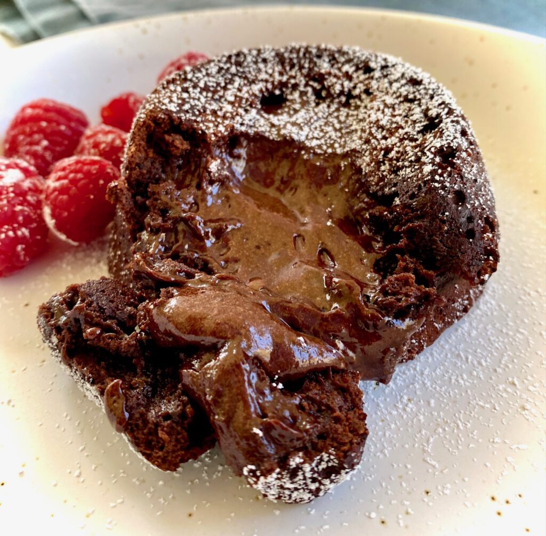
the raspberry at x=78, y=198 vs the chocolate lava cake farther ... the raspberry
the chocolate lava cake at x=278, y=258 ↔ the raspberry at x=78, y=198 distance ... 5 cm
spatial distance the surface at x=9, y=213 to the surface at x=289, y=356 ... 8 cm
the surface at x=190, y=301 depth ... 15 cm
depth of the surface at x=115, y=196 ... 17 cm
